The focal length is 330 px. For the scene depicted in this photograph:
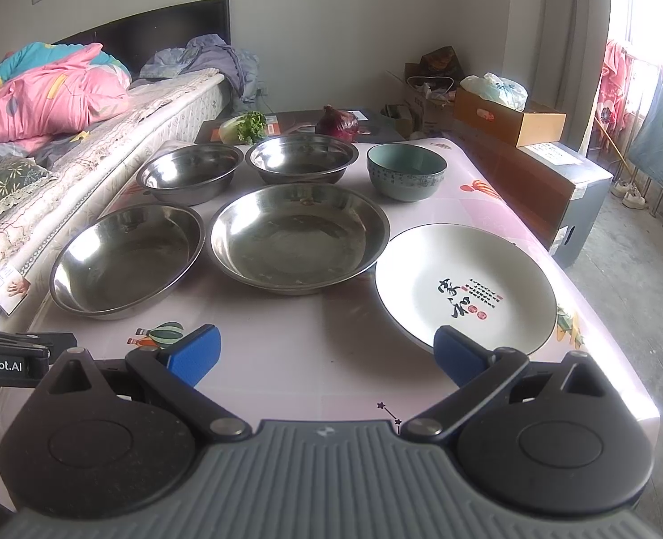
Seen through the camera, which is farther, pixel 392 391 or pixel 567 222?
pixel 567 222

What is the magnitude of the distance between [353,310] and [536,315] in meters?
0.18

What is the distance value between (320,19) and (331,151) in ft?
5.09

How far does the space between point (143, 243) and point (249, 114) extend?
46.7 centimetres

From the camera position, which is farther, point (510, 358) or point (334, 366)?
point (334, 366)

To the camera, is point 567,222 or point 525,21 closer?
point 567,222

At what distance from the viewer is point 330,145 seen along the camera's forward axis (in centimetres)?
53.1

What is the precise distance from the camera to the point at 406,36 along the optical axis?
157.3 cm

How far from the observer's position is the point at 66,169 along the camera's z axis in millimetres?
447

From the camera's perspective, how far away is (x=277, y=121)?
2.942ft

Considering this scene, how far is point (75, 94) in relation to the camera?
0.61 meters

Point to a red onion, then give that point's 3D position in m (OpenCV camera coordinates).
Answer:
[338,121], at (0.016, -0.328, 0.698)

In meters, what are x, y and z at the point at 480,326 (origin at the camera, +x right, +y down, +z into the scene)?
(0.143, 0.056, 0.298)

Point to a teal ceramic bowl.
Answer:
(406,171)

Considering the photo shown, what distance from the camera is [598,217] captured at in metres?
1.42

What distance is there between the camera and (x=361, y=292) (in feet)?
1.09

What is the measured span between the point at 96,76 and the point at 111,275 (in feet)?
2.89

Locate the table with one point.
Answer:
[321,371]

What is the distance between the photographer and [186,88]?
986mm

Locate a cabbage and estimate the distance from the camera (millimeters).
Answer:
(245, 127), 684 millimeters

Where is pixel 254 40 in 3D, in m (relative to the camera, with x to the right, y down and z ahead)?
(-0.441, -1.306, 1.558)
